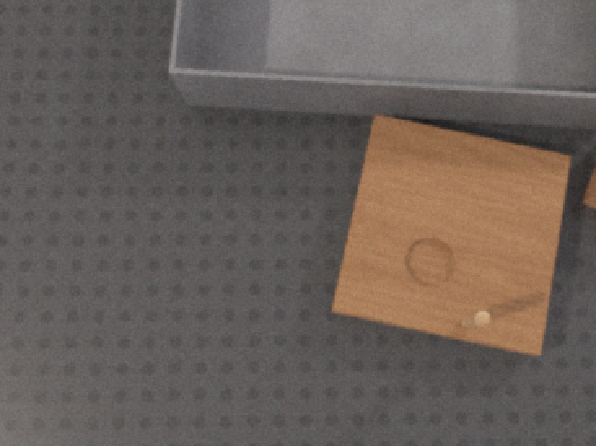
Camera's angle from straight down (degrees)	12 deg
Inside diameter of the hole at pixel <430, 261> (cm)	2.7 cm
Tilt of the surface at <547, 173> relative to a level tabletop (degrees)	0 deg
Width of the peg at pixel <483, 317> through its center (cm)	0.7 cm
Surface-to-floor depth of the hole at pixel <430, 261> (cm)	0.3 cm
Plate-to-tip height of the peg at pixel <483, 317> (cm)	3.4 cm
